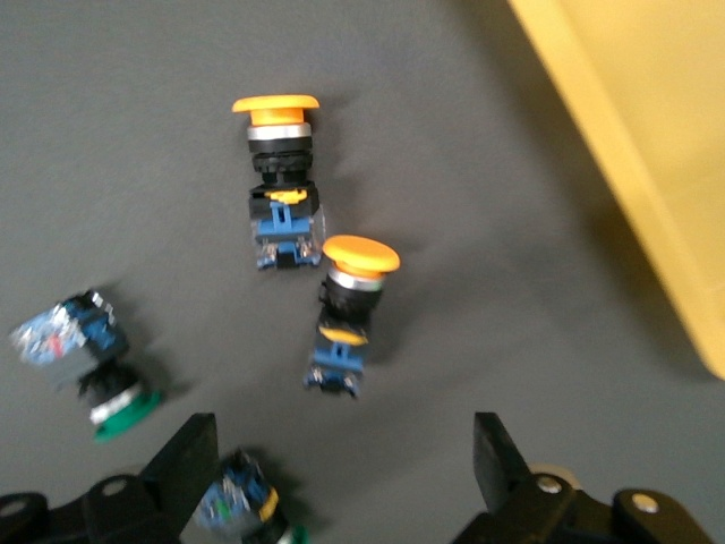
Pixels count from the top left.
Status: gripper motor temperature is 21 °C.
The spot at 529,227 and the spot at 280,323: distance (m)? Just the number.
0.148
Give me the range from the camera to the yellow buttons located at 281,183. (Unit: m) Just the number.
0.197
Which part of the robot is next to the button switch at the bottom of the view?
The left black gripper finger.
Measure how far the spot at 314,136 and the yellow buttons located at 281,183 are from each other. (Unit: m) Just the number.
0.039
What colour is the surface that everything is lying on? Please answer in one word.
Grey
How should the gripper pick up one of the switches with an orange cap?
Grip it gently around the middle of its body, without pressing on the cap.
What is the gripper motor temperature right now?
The gripper motor temperature is 21 °C.
